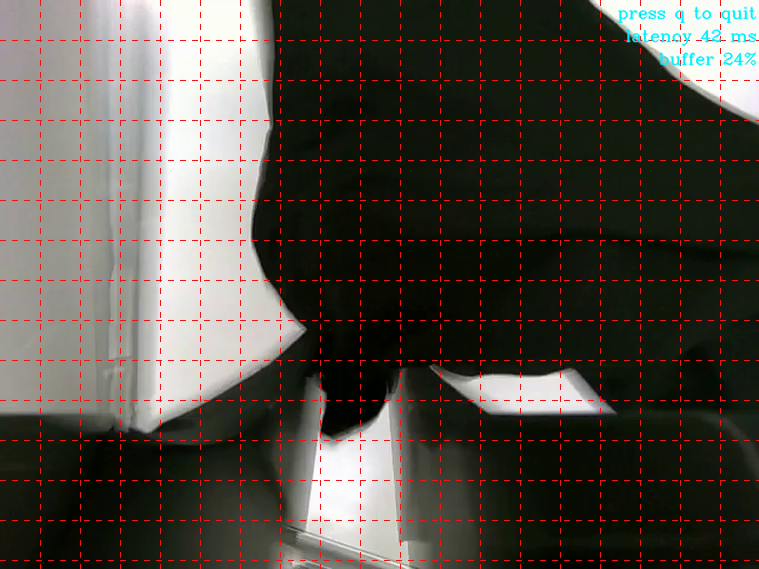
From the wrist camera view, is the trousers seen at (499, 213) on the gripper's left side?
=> No
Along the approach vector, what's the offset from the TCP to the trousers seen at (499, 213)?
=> The along-axis distance from the fingertips to the trousers seen at (499, 213) works out to 0.081 metres.
